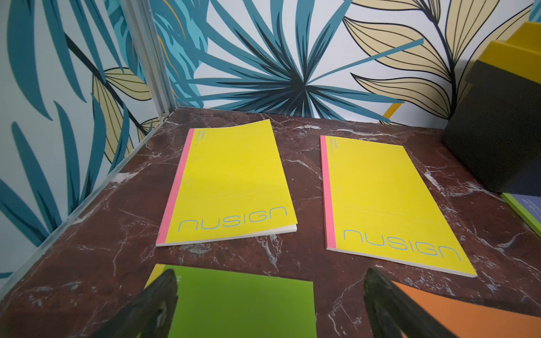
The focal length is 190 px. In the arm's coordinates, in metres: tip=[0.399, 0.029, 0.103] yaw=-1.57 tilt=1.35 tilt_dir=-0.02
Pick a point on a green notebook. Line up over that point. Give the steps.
Green notebook: pixel (228, 304)
Spot straight below the gripper: (260, 326)
Gap right in the image ~ -0.028 m
Gap up in the image ~ 0.013 m
Image right, in the arm's axes = (cos(yaw), sin(yaw)) = (cos(-1.57), sin(-1.57)) = (0.001, -1.000)
Image up, in the arm's axes = (-sin(yaw), cos(yaw)) = (1.000, 0.001)
Move = gap right * image right + gap up * image up = -0.028 * (0.001, -1.000) + 0.013 * (1.000, 0.001) = (0.013, 0.028) m
Target = tip + move = (0.399, 0.029) + (0.013, 0.028) = (0.412, 0.057) m
Distance to move = sqrt(0.013**2 + 0.028**2) = 0.031 m
Lined up already (within 0.02 m)? 0.031 >= 0.02, so no
